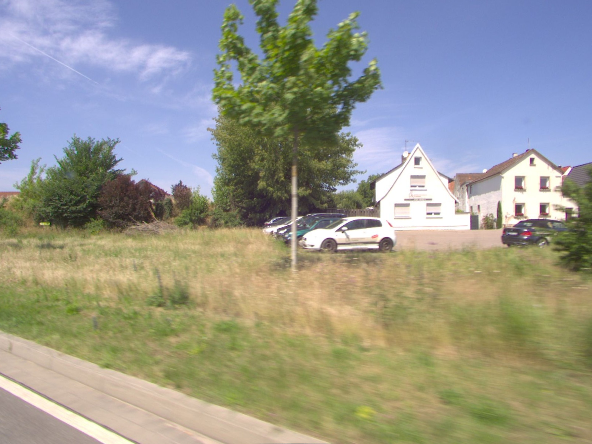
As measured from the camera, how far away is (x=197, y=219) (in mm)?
33907

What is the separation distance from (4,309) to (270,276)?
4.34 metres

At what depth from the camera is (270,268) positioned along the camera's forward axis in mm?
7490

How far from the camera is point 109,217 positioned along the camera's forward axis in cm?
3011

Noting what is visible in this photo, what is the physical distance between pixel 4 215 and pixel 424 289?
36.5m

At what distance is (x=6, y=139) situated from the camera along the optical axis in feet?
50.2

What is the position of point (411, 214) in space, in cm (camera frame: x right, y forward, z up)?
(1127, 3554, 66)

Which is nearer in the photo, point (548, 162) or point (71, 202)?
point (71, 202)

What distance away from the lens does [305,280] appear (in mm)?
6018

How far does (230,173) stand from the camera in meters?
29.5

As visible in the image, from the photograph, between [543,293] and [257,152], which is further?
[257,152]

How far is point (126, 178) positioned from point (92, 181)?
4415 millimetres

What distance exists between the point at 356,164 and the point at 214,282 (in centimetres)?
2911

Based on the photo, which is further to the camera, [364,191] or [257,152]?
[364,191]

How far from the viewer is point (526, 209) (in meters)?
38.0

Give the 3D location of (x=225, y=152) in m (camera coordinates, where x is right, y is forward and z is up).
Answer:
(-5.58, 28.91, 5.31)

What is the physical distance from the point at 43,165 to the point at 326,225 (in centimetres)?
3170

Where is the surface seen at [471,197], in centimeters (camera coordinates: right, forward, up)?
(2384, 4949, 323)

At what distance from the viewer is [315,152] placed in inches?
292

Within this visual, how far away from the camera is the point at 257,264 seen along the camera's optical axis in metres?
7.73

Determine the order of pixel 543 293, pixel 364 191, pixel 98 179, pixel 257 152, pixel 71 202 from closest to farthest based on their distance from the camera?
pixel 543 293 < pixel 257 152 < pixel 71 202 < pixel 98 179 < pixel 364 191

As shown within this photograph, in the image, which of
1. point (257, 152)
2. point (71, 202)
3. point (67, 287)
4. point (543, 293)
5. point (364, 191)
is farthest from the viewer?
point (364, 191)

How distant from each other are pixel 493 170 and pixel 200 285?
4933 centimetres
